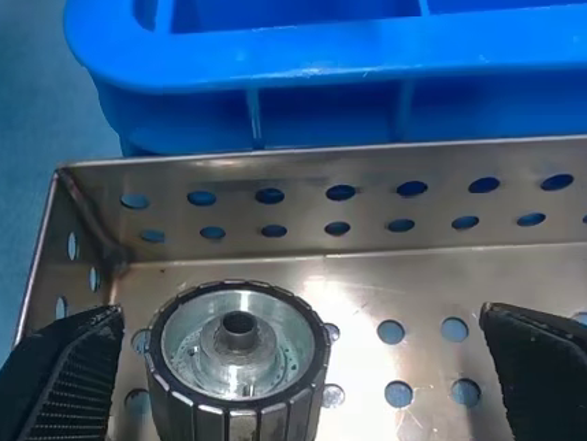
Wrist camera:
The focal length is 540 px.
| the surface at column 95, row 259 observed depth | 0.126 m. |
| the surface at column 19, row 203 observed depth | 0.154 m. |
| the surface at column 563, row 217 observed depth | 0.133 m. |
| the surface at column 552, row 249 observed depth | 0.141 m. |
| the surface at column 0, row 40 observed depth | 0.199 m. |
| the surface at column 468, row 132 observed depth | 0.120 m. |
